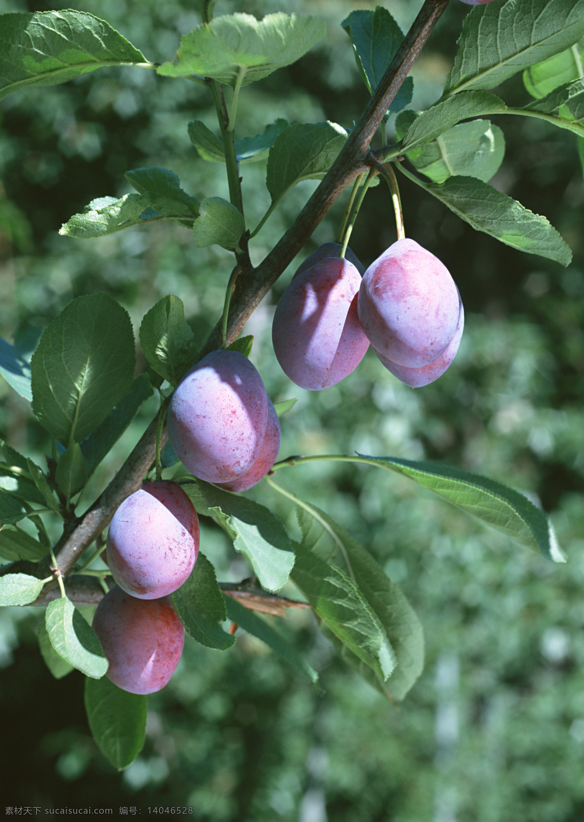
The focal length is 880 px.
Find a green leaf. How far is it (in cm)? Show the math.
Location: (482, 501)
Edge pixels: (360, 454), (564, 561)
Size in the image = √((564 - 360)² + (561 - 454)²) = 230 px
Real size ≈ 8.0 cm
Depth = focal length · real size / size in the image = 880 · 8.0 / 230 = 30.6 cm
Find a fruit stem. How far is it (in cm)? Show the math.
Location: (356, 209)
Edge pixels: (339, 256), (373, 169)
Size in the image = √((373 - 339)² + (256 - 169)²) = 93 px
Real size ≈ 3.1 cm
Depth = focal length · real size / size in the image = 880 · 3.1 / 93 = 29.3 cm
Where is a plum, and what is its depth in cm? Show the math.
Location: (319, 326)
Edge pixels: (311, 389), (331, 258)
Size in the image = √((331 - 311)² + (389 - 258)²) = 133 px
Real size ≈ 4.4 cm
Depth = focal length · real size / size in the image = 880 · 4.4 / 133 = 29.1 cm
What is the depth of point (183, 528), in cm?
28.0
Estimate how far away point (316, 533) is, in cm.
37.3
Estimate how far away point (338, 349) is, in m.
0.291
